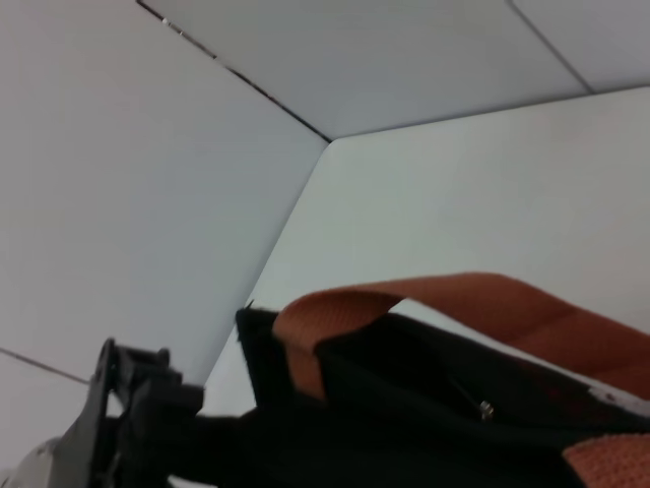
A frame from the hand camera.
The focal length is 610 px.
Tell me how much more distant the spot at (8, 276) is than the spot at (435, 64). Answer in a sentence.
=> It's 10.9 centimeters deeper.
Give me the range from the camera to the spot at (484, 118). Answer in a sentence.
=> It's roughly 58.7 centimeters from the lens.
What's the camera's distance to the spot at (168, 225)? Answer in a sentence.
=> Its depth is about 75.9 centimeters.
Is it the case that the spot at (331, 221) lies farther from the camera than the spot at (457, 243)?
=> Yes
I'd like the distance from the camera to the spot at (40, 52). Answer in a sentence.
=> It's roughly 66.7 centimeters from the lens.
